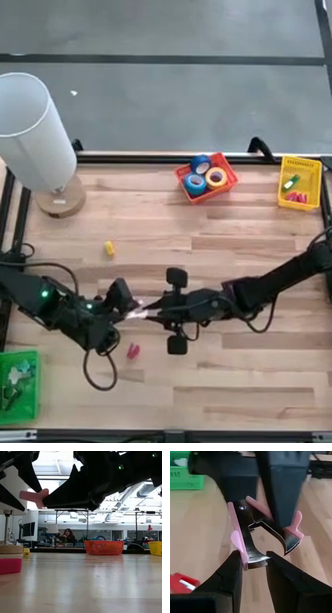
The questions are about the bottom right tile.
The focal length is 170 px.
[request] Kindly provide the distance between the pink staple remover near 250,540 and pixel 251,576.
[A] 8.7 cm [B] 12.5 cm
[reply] B
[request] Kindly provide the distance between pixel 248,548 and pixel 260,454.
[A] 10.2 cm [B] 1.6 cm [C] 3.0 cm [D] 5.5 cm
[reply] D
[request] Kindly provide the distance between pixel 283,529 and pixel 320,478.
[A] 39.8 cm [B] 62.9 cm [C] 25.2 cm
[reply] A
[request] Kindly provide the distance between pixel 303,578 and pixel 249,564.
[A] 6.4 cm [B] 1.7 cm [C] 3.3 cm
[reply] C
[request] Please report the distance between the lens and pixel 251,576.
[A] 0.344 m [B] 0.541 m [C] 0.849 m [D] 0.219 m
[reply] D
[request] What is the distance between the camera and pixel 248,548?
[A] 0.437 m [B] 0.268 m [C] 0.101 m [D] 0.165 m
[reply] C
